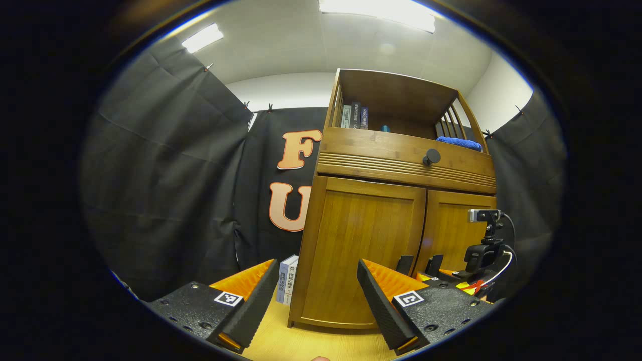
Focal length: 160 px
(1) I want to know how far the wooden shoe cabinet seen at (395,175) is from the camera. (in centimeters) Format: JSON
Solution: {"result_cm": 34.1}
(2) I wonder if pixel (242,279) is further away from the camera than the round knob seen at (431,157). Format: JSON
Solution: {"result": false}
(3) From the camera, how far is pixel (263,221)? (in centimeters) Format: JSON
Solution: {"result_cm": 92.8}
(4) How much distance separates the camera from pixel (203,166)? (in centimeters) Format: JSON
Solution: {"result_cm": 66.2}
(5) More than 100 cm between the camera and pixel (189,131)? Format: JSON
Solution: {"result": false}
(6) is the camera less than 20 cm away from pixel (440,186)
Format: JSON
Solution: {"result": false}
